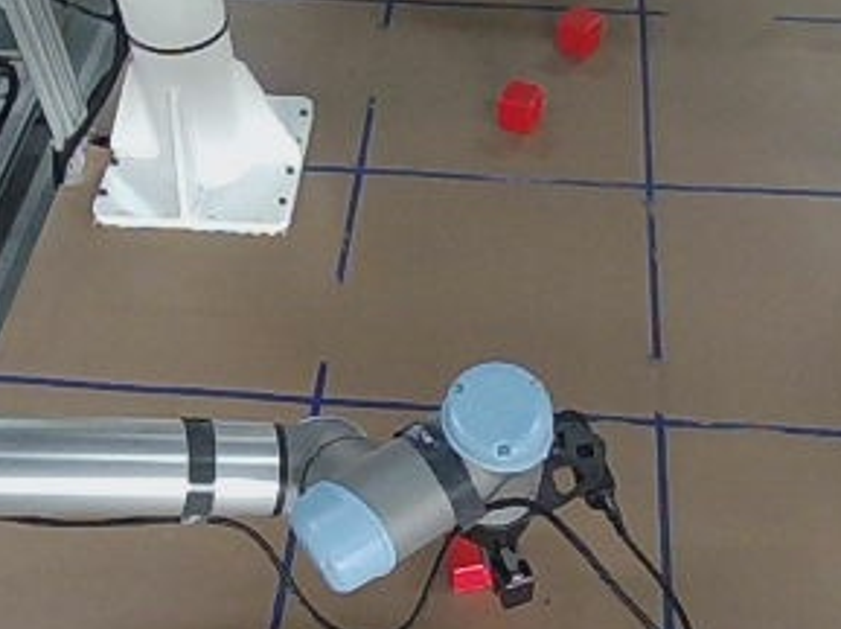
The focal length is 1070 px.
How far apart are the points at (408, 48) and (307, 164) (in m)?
0.31
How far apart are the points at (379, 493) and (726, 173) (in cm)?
96.6
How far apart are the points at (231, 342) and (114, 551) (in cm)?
30.3
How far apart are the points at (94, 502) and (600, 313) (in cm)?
74.1
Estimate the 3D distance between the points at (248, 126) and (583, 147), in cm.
46.3
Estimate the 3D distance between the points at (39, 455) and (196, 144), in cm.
73.2
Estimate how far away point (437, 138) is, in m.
1.53
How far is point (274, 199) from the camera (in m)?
1.43
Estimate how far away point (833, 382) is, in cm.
127.4
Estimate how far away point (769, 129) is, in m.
1.54
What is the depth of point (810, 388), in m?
1.27
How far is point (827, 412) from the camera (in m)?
1.25
